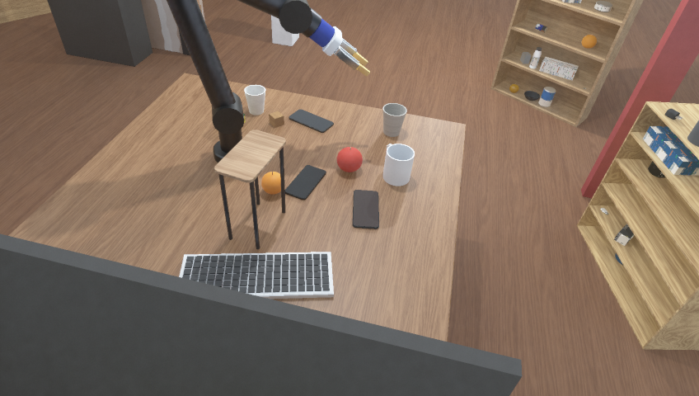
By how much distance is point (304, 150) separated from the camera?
4.925ft

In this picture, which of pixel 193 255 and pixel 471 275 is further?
pixel 471 275

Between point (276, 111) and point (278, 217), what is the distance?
47.4 cm

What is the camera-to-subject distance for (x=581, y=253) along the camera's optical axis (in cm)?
208.4

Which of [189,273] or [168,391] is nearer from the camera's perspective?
[168,391]

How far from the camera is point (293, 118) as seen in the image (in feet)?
5.31

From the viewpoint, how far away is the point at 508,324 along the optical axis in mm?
1783

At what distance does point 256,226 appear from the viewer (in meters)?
1.13

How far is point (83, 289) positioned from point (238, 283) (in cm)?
49.9

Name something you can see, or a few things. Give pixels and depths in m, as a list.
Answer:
- keyboard [265,273]: 1.110 m
- phone [305,182]: 1.372 m

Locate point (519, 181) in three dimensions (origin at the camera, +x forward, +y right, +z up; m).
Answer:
(2.434, 0.887, 0.084)

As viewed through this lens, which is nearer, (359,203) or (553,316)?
(359,203)

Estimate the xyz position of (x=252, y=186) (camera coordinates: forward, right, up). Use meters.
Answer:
(1.042, -0.216, 0.025)

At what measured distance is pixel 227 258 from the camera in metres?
1.13

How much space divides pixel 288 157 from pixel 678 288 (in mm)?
1409

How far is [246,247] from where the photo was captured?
1.19 m

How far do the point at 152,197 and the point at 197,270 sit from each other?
321 millimetres

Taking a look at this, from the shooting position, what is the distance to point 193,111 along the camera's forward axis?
162.3 centimetres
